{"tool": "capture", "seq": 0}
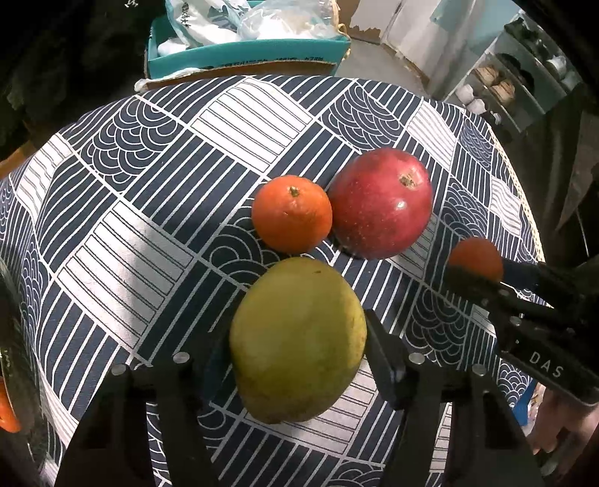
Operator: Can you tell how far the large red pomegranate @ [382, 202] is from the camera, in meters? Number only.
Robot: 0.116
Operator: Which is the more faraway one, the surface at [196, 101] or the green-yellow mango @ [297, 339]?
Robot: surface at [196, 101]
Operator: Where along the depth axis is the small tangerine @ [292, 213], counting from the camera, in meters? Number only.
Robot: 0.112
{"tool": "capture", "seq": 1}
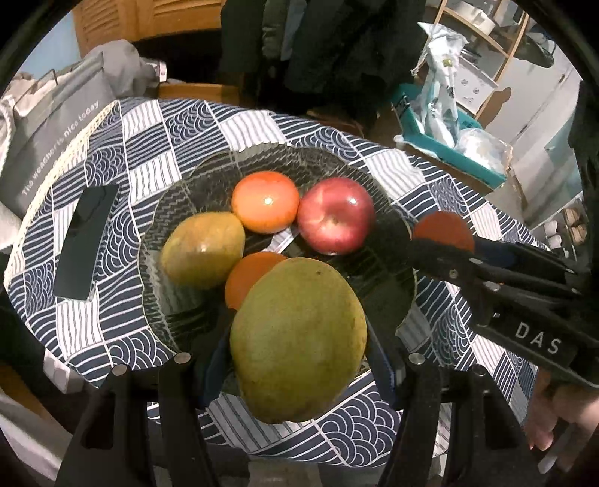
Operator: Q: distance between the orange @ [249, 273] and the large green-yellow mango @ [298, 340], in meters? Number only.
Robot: 0.095
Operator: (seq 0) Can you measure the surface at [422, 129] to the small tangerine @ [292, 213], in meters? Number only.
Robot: 0.210
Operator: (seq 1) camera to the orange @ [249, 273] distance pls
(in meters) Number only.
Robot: 0.164
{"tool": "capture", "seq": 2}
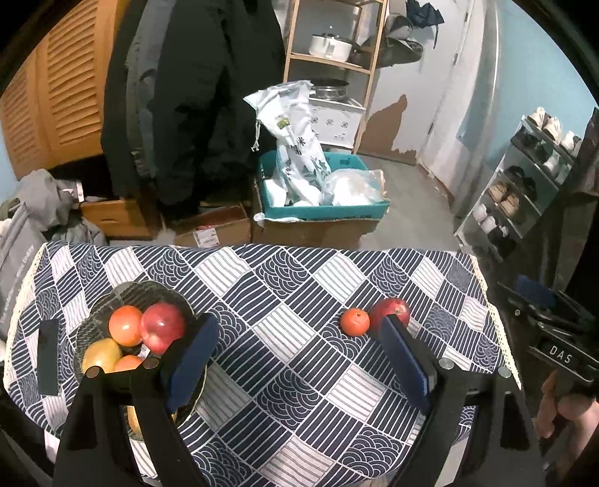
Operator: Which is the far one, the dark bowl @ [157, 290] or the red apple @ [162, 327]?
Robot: dark bowl
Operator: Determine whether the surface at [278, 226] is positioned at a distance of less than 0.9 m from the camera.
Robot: yes
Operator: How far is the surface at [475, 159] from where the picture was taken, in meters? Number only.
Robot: 1.065
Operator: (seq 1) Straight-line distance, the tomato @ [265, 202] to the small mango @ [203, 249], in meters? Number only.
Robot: 0.070
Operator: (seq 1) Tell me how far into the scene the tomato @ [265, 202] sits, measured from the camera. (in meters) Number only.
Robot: 0.199
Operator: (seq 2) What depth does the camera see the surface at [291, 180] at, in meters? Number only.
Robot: 0.587
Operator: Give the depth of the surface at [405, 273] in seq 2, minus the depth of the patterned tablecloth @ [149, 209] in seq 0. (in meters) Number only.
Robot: 0.307
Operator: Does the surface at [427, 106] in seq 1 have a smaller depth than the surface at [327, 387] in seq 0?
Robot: no
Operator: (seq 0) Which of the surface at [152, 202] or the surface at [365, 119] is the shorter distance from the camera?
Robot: surface at [152, 202]
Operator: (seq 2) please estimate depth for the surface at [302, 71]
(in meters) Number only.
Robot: 0.731
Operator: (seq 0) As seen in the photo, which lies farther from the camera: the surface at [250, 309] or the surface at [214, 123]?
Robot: surface at [214, 123]
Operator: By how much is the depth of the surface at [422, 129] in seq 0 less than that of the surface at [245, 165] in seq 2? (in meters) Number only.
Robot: 0.397
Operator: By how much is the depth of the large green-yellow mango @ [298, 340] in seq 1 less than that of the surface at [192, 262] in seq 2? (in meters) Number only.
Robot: 0.286
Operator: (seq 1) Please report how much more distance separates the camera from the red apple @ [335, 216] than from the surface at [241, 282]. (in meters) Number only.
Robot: 0.026
